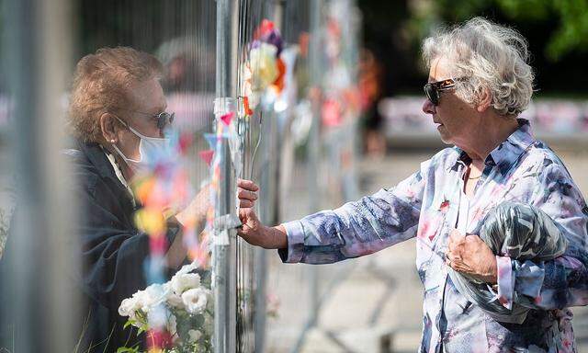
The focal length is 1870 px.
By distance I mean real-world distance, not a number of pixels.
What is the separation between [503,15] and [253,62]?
40.3m

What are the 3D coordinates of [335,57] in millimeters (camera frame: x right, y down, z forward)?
(349, -992, 15586)

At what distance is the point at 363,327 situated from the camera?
1179cm

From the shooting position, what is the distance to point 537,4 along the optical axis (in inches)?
1390

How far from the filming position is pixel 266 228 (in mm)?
5000

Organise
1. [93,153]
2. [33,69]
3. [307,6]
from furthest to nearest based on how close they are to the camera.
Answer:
[307,6]
[93,153]
[33,69]

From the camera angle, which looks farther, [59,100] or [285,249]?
[285,249]

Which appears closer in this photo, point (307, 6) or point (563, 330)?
point (563, 330)

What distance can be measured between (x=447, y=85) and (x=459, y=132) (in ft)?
0.41

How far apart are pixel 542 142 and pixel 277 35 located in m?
2.55

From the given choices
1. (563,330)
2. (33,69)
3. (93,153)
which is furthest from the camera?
(563,330)

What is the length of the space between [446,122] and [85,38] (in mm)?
1596

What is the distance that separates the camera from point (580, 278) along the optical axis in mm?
4379

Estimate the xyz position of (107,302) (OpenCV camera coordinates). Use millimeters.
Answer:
(-397, 268, 3969)

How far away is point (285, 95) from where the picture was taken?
851 centimetres

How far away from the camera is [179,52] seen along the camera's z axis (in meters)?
4.51

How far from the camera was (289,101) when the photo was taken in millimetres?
9211

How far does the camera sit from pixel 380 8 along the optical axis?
143 ft

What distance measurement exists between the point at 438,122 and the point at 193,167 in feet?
2.29

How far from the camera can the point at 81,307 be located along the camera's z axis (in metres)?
3.67

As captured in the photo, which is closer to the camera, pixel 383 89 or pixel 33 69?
pixel 33 69

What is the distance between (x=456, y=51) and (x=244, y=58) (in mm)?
657

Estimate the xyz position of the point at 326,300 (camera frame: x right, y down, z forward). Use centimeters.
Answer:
(23, 88, 1329)
